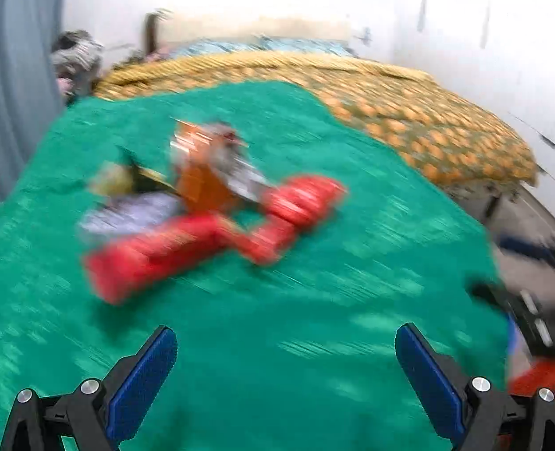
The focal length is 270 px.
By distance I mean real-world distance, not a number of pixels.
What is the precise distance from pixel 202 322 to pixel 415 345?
13.2 cm

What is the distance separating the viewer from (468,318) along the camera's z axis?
0.169 meters

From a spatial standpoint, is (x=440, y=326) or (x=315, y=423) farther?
(x=440, y=326)

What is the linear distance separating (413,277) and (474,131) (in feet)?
2.736

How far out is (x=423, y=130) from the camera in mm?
631

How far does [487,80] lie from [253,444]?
7.865ft

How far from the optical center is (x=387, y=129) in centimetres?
60.0

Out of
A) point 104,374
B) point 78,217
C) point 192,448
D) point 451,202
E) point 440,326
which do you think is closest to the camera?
point 192,448

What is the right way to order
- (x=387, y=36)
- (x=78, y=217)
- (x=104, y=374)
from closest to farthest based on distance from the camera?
(x=104, y=374) → (x=78, y=217) → (x=387, y=36)

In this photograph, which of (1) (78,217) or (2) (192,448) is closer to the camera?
(2) (192,448)

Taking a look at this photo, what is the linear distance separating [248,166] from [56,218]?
0.245 metres

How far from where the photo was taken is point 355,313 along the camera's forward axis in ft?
0.574

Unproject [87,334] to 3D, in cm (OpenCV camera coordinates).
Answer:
(-13.9, 7.4, 14.9)

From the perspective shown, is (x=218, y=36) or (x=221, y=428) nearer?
(x=221, y=428)

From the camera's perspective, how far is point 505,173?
0.721m

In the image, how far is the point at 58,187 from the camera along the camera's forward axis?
0.302m

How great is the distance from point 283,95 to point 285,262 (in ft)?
1.671

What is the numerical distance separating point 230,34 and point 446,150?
194.9cm

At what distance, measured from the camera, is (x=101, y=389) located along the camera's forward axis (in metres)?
0.057

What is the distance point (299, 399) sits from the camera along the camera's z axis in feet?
0.421

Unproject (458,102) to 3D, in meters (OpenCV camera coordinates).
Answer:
(0.836, -0.607, 0.973)

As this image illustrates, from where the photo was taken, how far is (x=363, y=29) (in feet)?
6.964

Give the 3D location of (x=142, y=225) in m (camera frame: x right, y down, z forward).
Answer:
(-0.105, -0.002, 0.194)
